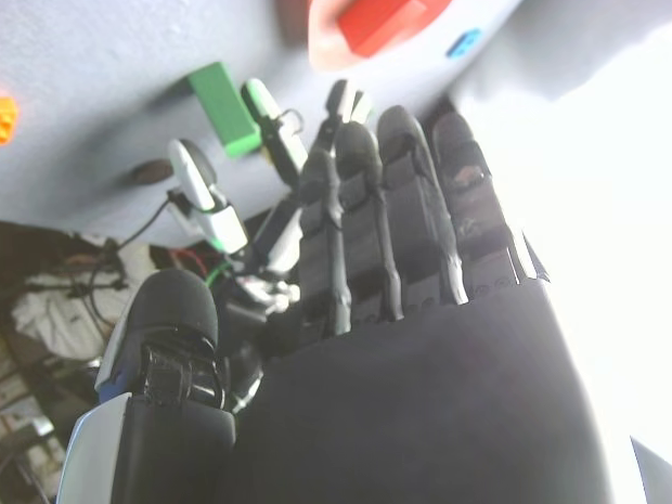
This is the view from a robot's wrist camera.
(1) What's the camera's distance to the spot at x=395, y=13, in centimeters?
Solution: About 26.0 cm.
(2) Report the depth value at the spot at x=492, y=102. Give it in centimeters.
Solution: About 54.3 cm.
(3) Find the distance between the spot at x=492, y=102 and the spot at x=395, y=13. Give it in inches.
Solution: About 13.8 in.
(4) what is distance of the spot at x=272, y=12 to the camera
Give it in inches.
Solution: About 9.8 in.
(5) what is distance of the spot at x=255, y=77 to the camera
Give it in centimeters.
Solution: About 30.9 cm.
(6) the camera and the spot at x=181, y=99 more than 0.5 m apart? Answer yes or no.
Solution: No.
